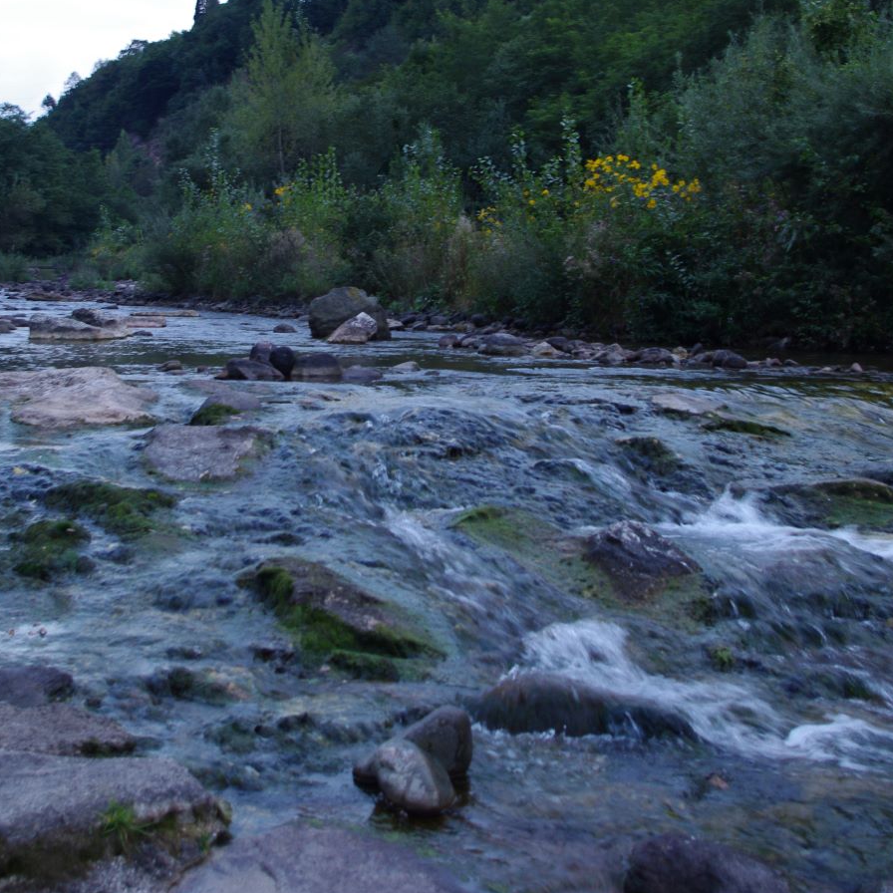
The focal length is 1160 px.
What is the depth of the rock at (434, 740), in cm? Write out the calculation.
Edge pixels: (408, 726), (466, 773)
Physical size ≈ 22.8 cm
Size in pixels = sqrt((466 - 408)^2 + (773 - 726)^2) = 75 px
Depth = focal length * physical size / size in pixels = 1160 * 22.8 / 75 = 352.6 cm
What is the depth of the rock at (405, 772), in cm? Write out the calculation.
Edge pixels: (370, 753), (449, 808)
Physical size ≈ 27.6 cm
Size in pixels = sqrt((449 - 370)^2 + (808 - 753)^2) = 96 px
Depth = focal length * physical size / size in pixels = 1160 * 27.6 / 96 = 333.5 cm
